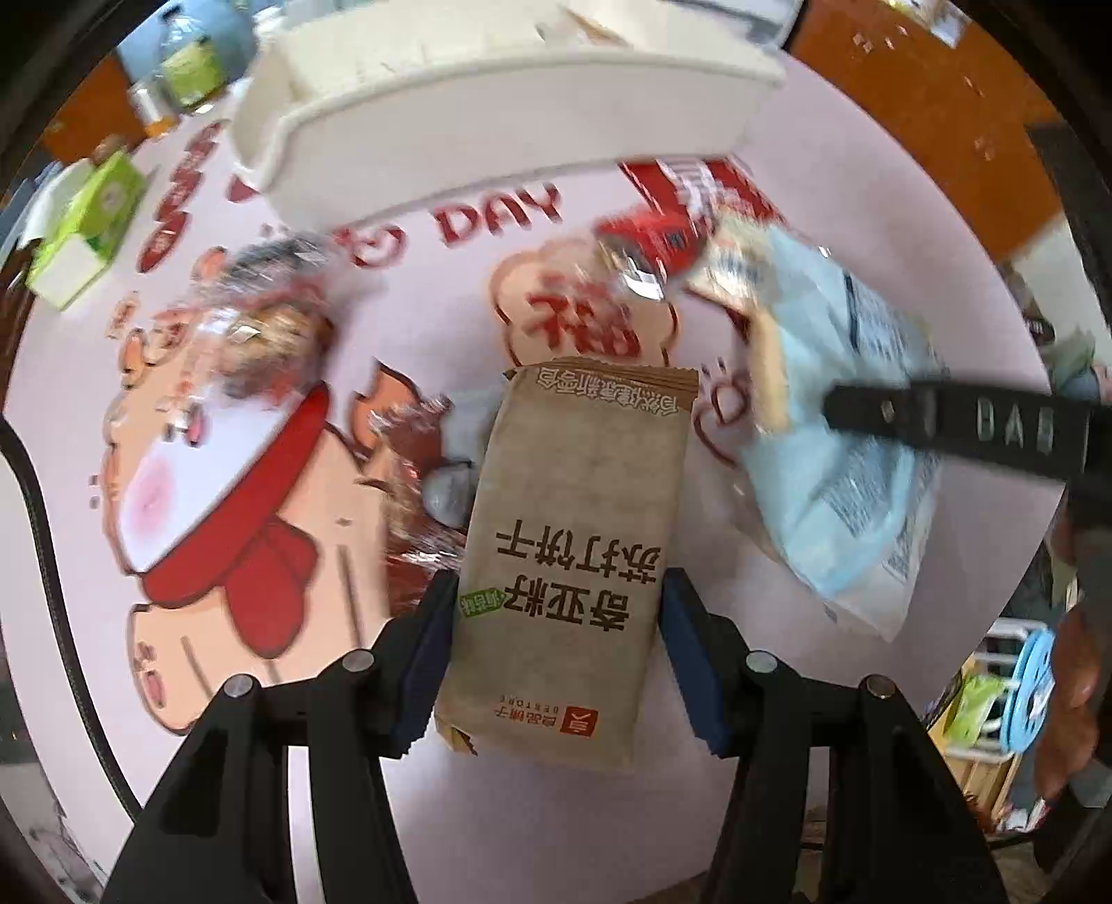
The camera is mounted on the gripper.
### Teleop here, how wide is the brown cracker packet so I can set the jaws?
about 5cm

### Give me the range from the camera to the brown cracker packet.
about 11cm

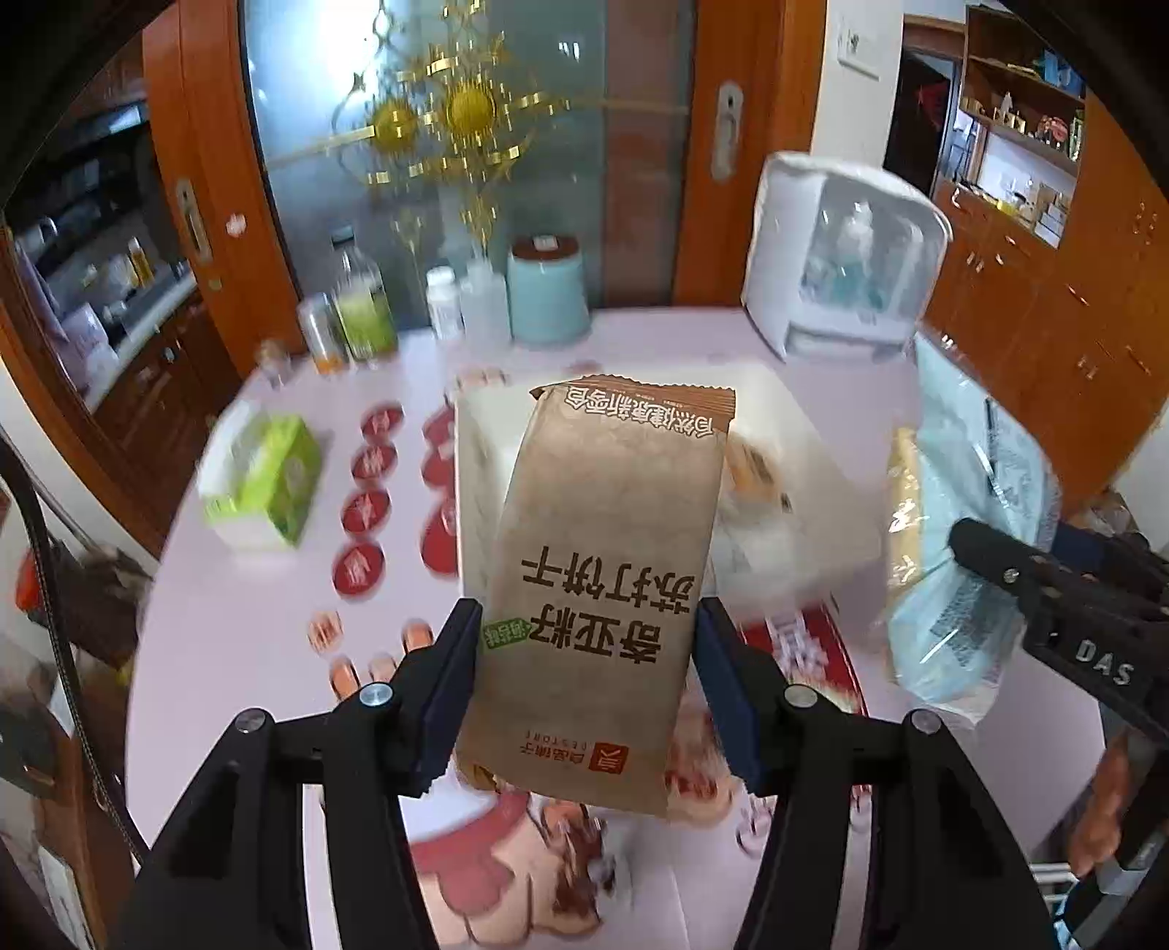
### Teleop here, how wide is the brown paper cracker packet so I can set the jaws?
about 5cm

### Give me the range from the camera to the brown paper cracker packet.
about 11cm

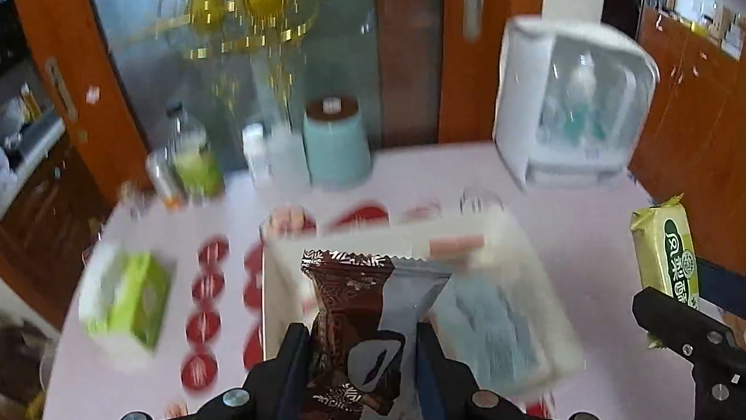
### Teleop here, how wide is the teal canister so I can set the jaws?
about 11cm

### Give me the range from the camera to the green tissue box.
about 39cm

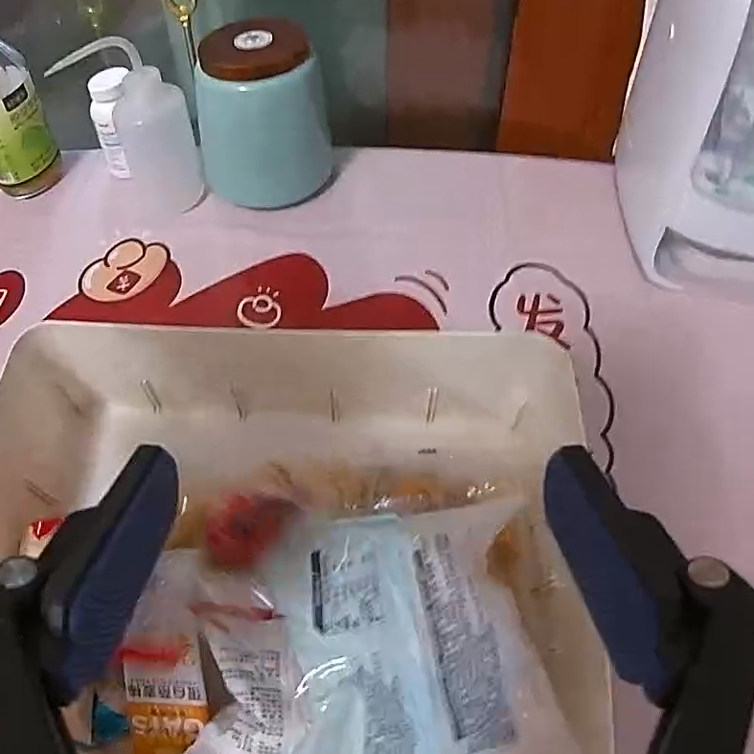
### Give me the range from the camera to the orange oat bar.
about 22cm

